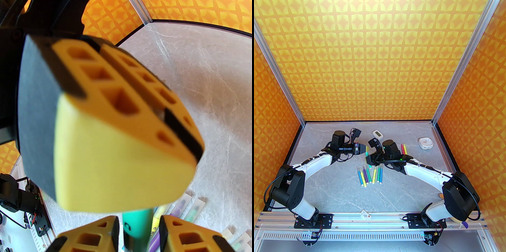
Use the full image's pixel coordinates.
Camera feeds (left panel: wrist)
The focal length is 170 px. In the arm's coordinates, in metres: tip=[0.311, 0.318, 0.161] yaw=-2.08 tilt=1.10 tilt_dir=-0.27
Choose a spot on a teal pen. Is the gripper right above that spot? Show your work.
Teal pen: pixel (135, 230)
Spot straight below the gripper: (138, 217)
Error right in the picture ≈ 0.002 m
Error up in the picture ≈ -0.008 m
Picture right, in the arm's axes = (cos(yaw), sin(yaw)) = (cos(-2.08), sin(-2.08)) = (-0.487, -0.873)
Picture up, in the arm's axes = (-sin(yaw), cos(yaw)) = (0.873, -0.487)
Move = error right · picture right + error up · picture up = 0.002 · (-0.487, -0.873) + (-0.008) · (0.873, -0.487) = (-0.008, 0.002) m
Target = tip + move = (0.311, 0.318) + (-0.008, 0.002) = (0.303, 0.320) m
Length of the move = √((-0.008)² + 0.002²) = 0.008 m
Lined up (within 0.02 m)? 0.008 < 0.02, so yes
